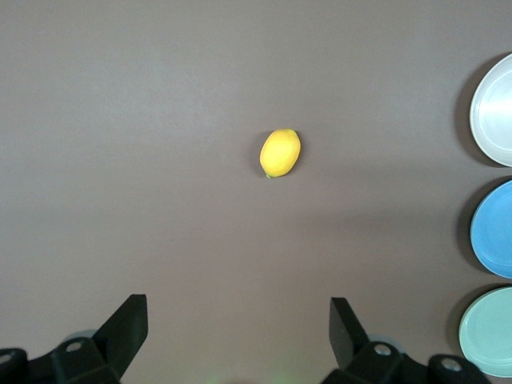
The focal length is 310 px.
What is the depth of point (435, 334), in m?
0.634
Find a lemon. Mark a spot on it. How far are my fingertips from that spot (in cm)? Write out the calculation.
Where the fingertips would meet: at (239, 312), depth ≈ 16.4 cm
Lemon: at (282, 147), depth ≈ 51.9 cm
Forward = object depth - fingertip depth = 51.9 - 16.4 = 35.5 cm
Right of the fingertips ≈ 5.0 cm
Down from the fingertips ≈ -14.2 cm
Distance = √(forward² + right² + down²) = √(35.5² + 5.0² + (-14.2)²) = 38.6 cm
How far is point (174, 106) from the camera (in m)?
0.568
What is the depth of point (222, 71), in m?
0.552
